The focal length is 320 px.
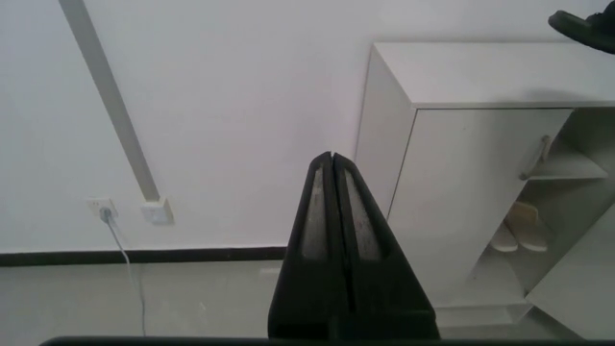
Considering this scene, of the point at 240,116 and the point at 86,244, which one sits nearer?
the point at 240,116

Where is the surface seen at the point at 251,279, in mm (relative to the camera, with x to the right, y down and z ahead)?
(-207, 389, 1187)

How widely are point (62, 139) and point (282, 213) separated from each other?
67.0 cm

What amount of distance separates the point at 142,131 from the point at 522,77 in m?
0.89

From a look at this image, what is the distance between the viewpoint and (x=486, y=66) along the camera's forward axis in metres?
0.61

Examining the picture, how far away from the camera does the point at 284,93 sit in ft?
2.63

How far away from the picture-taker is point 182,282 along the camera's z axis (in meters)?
1.17

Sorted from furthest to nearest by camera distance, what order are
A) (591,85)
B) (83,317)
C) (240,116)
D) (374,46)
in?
(83,317), (240,116), (374,46), (591,85)

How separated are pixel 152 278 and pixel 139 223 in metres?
0.24

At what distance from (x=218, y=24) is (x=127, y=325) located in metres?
1.01

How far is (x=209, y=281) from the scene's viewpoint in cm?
117.7

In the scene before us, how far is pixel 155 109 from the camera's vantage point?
31.81 inches

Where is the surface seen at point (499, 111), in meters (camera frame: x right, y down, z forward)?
(0.315, -0.105, 0.508)

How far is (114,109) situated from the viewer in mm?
784

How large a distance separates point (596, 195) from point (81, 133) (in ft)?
4.38

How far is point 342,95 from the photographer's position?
0.81 meters

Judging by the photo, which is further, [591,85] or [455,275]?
[455,275]

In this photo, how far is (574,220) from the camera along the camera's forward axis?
0.83 metres

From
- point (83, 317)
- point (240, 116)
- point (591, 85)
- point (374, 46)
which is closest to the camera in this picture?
point (591, 85)

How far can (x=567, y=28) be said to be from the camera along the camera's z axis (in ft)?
1.03

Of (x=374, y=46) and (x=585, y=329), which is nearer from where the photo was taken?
(x=374, y=46)

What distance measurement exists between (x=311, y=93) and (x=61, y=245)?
3.549 ft

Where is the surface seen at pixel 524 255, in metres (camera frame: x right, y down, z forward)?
(0.706, 0.255, 1.005)
